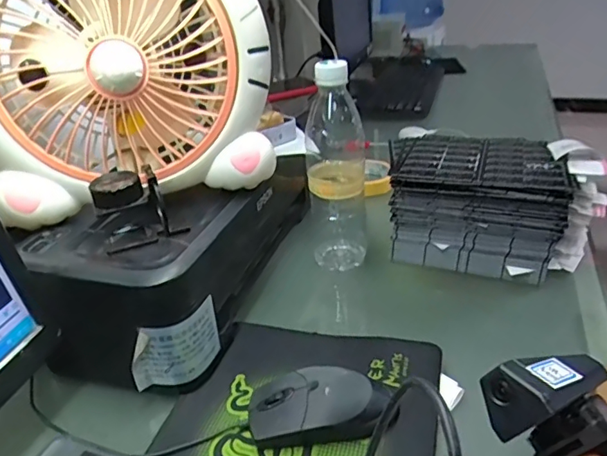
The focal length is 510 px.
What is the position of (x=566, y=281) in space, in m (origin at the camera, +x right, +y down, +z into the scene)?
(0.277, 0.056, 0.535)

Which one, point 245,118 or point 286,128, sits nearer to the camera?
point 245,118

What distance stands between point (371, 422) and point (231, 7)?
1.140 ft

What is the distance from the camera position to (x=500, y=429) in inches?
9.38

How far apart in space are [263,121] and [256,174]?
0.408 feet

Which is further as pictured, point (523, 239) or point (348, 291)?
point (348, 291)

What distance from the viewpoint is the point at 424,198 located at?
548 mm

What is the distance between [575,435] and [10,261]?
1.212ft

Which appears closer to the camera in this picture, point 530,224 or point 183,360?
point 183,360

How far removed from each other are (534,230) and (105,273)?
0.41 m

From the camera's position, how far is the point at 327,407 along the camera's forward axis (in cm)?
37.3

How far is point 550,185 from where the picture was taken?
1.618 ft

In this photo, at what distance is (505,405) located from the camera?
0.772 feet

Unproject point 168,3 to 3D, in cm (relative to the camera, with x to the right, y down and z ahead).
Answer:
(-10.9, -18.0, 40.7)

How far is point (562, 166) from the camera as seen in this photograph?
0.53 m

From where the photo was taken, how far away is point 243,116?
0.46 m

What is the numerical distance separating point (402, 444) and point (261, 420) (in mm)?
107

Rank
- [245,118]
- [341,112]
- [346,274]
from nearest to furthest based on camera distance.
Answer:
1. [245,118]
2. [341,112]
3. [346,274]

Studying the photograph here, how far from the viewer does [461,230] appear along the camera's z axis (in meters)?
0.55

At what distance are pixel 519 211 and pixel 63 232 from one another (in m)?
0.43

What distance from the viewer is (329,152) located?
0.56m

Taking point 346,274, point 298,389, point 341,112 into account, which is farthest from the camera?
point 346,274

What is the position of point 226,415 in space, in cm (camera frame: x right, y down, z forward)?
(-6.3, 15.1, 41.0)
